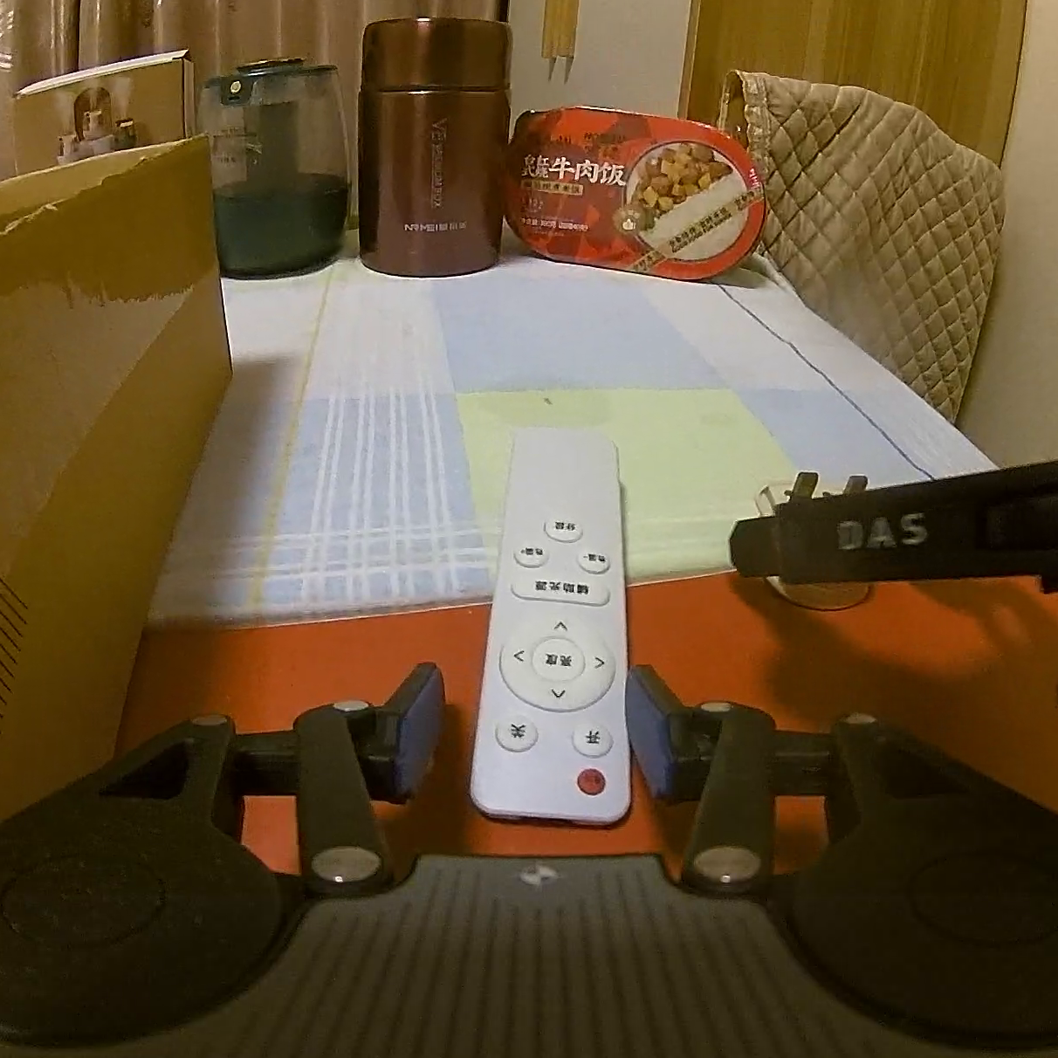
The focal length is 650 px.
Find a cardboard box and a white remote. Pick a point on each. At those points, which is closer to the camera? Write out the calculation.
Cardboard box: pixel (43, 360), depth: about 11.7 cm
White remote: pixel (553, 735), depth: about 15.4 cm
Comparison: 11.7 < 15.4
Answer: cardboard box
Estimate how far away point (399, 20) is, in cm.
34.5
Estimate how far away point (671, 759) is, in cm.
9.9
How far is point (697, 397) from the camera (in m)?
0.328
